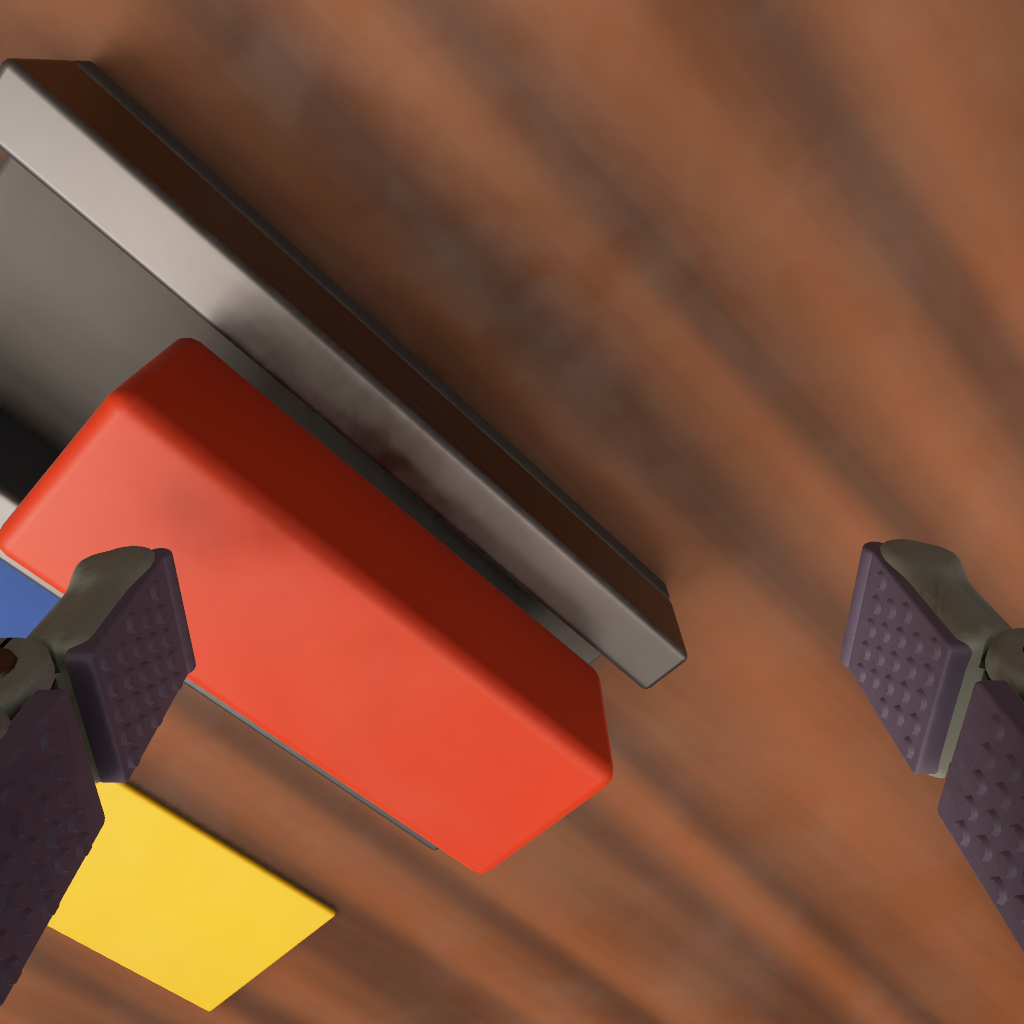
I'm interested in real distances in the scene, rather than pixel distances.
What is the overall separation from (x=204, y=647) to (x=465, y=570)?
0.061 metres

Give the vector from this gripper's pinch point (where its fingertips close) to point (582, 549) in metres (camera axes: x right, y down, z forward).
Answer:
(0.017, -0.005, 0.081)

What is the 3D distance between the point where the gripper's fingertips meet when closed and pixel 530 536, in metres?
0.070

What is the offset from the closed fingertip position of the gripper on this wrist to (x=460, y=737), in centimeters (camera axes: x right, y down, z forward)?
(-1.2, 3.3, 4.4)

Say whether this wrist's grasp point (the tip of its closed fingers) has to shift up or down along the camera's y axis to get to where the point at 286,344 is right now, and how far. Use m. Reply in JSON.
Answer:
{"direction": "up", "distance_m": 0.051}

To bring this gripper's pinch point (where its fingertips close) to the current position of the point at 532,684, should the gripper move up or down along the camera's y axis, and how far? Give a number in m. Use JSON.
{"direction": "down", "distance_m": 0.023}

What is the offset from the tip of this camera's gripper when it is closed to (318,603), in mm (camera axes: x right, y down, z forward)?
(-39, 3, 29)

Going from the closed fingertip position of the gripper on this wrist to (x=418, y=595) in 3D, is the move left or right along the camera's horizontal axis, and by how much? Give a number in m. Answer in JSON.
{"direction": "left", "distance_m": 0.020}

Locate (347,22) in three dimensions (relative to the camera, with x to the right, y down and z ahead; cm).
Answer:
(-3.7, -10.9, 19.3)

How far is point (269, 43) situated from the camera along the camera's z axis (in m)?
0.195

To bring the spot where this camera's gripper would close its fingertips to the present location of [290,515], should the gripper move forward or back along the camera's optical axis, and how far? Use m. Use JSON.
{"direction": "forward", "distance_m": 0.023}

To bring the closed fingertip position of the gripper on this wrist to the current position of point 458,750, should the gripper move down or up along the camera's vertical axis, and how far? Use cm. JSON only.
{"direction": "down", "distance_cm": 3.7}

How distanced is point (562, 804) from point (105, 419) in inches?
4.83

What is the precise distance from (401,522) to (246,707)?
0.168ft

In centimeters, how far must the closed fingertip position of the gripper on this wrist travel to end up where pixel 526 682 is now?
5.3

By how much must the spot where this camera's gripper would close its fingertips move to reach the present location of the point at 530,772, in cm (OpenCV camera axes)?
(0.3, 4.2, 4.8)

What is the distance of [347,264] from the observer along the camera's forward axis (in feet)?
0.712

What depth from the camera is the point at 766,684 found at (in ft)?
0.910

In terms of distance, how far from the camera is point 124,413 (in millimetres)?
150

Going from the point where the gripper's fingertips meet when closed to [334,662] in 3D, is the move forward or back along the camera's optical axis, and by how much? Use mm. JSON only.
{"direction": "forward", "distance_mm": 35}
